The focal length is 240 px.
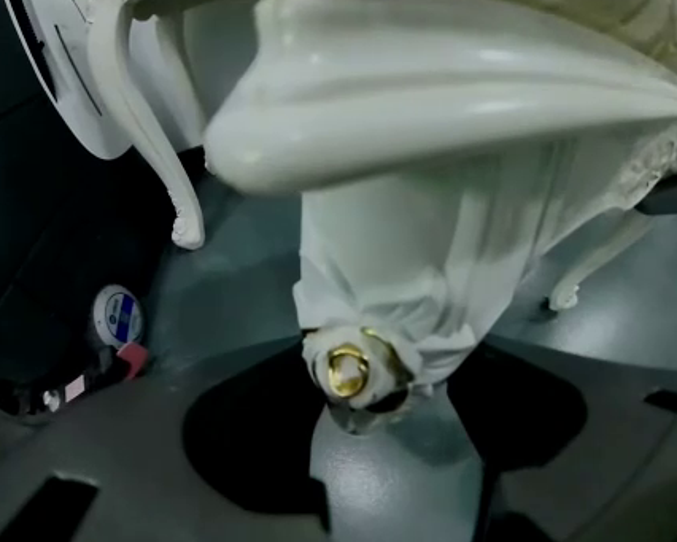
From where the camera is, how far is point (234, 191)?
707mm

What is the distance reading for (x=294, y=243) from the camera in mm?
552

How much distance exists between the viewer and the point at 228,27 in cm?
49.9

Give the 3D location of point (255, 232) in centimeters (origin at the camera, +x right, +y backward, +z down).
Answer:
(-20.9, -59.0, -8.9)

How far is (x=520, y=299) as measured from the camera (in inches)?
15.06

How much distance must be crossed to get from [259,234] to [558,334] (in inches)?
26.37

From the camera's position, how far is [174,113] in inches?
25.97

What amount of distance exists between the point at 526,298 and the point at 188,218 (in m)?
0.751

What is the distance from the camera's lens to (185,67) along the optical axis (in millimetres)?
513

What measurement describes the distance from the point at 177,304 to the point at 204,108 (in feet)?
2.126

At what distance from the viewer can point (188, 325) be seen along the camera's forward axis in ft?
1.541

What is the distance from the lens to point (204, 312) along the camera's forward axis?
48.2 centimetres

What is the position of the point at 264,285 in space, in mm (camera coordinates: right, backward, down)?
(-151, -500, 31)

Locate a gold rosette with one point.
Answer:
(355, 367)

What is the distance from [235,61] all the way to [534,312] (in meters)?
1.078
